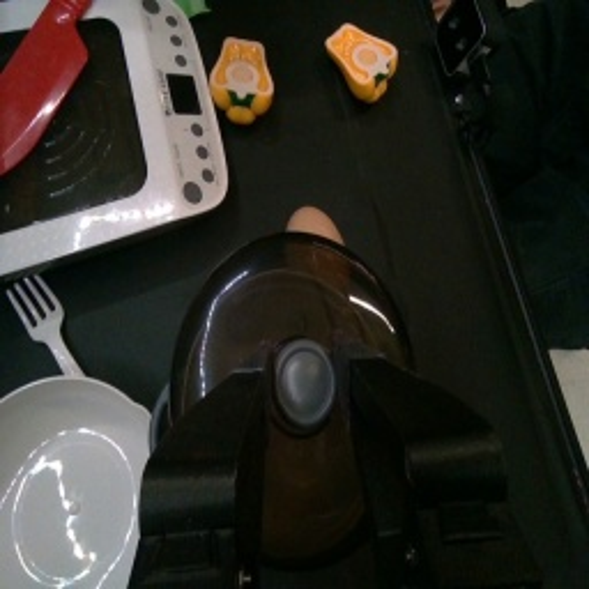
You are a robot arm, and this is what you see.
(1) Is point (x=182, y=51) nearer to the camera than the white pot at (x=58, y=472), or the other way round?
Solution: The white pot at (x=58, y=472).
(2) Could you check which is nearer to the camera, point (x=88, y=102) or point (x=429, y=194)?
Solution: Point (x=88, y=102).
(3) What's the range from the camera to point (x=309, y=194)?
Solution: Roughly 11.6 in.
(4) Say the depth of point (x=366, y=113).
Solution: Roughly 12.7 in.
